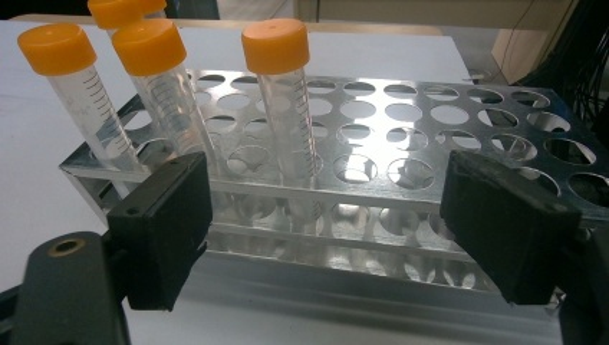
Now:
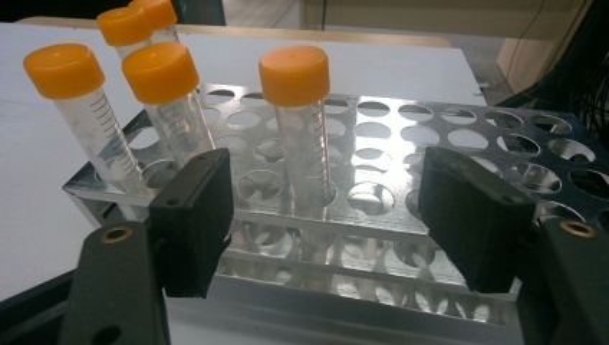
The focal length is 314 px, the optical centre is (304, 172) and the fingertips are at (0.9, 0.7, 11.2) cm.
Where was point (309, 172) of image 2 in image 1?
[295, 143]
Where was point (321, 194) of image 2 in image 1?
[307, 164]
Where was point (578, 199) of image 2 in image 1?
[551, 164]
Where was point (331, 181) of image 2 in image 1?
[316, 152]
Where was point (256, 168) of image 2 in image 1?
[246, 144]
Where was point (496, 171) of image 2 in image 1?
[478, 145]
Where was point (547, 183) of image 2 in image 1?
[529, 156]
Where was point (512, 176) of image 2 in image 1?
[491, 147]
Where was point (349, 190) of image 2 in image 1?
[335, 161]
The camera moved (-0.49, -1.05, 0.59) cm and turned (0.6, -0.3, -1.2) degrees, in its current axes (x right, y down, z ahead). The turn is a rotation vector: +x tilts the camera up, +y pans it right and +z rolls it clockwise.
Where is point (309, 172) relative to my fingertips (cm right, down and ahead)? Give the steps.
In image 1: (295, 143)
Lens distortion: small
Corrected for the turn = (295, 143) rotated by (-0.6, 0.3, 1.2) degrees = (297, 146)
Disparity in y = 146 - 172 = -26 px
Pixels from centre = 146 - 172 = -26 px
Depth = (focal length · move down - pixels from centre · move ahead) / disparity = (314 · (-1.05) - (-26) · 0.59) / (-26) = (-329.7 - (-15.34)) / (-26) = -314.36 / (-26) = 12.1 cm
Right of the camera = (x - centre x) · depth / focal length = (309 - 304) · 12.1 / 314 = 0.2 cm
Down from the camera = (y - centre y) · depth / focal length = (172 - 172) · 12.1 / 314 = 0.0 cm
From the fingertips = (right, down, depth) - fingertips = (0.2, 0.0, 12.1) - (0.9, 0.7, 11.2) = (-0.7, -0.7, 0.9) cm
Between the fingers? maybe
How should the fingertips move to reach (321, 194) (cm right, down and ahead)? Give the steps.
In image 1: (307, 164)
Lens distortion: small
Corrected for the turn = (307, 164) rotated by (-0.6, 0.3, 1.2) degrees = (309, 167)
Disparity in y = 167 - 194 = -27 px
Pixels from centre = 167 - 172 = -5 px
Depth = (focal length · move down - pixels from centre · move ahead) / disparity = (314 · (-1.05) - (-5) · 0.59) / (-27) = (-329.7 - (-2.95)) / (-27) = -326.75 / (-27) = 12.1 cm
Right of the camera = (x - centre x) · depth / focal length = (321 - 304) · 12.1 / 314 = 0.7 cm
Down from the camera = (y - centre y) · depth / focal length = (194 - 172) · 12.1 / 314 = 0.8 cm
From the fingertips = (right, down, depth) - fingertips = (0.7, 0.8, 12.1) - (0.9, 0.7, 11.2) = (-0.2, 0.1, 0.9) cm
Between the fingers? maybe
